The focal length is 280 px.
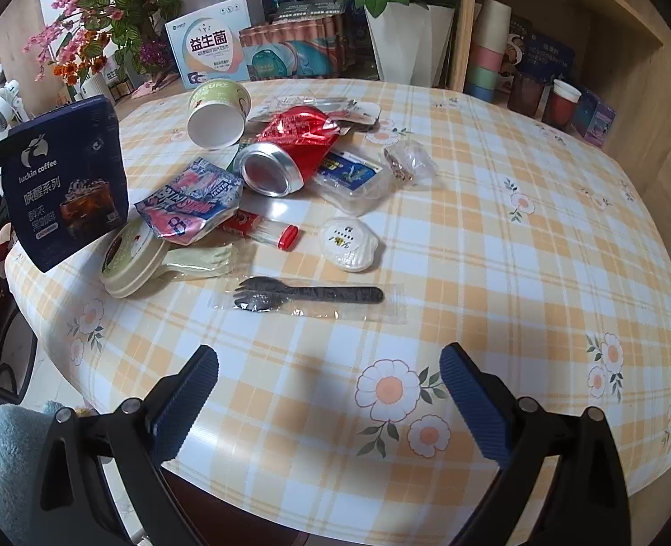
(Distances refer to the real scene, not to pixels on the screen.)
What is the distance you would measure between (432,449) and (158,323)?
0.699 ft

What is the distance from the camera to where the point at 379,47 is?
0.395m

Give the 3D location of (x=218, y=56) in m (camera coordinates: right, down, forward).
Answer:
(-0.295, -0.548, 0.499)

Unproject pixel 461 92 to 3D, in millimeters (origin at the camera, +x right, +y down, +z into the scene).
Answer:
(230, -325, 389)

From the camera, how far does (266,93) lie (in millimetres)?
406

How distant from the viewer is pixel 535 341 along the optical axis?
0.535ft

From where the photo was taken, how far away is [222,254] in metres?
0.201

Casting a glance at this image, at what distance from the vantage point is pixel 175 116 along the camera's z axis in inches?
16.03

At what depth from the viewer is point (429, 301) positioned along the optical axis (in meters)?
0.187

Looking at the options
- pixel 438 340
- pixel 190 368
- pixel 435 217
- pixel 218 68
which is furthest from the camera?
pixel 218 68

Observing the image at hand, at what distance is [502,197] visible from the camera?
0.795ft

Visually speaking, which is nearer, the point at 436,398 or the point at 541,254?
the point at 436,398

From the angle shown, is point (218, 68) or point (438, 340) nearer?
point (438, 340)

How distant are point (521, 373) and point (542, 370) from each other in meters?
0.021

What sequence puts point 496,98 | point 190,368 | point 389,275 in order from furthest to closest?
point 496,98 → point 389,275 → point 190,368

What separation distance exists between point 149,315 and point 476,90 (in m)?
0.609

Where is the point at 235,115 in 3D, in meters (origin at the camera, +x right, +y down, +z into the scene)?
(-0.116, -0.184, 0.272)

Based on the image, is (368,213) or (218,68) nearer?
(368,213)

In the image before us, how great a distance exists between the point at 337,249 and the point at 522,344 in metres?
0.154

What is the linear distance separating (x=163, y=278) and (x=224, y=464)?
0.515 ft

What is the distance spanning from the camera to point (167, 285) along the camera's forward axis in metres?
0.203

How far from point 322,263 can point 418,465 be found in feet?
0.507

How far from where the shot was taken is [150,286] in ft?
0.668
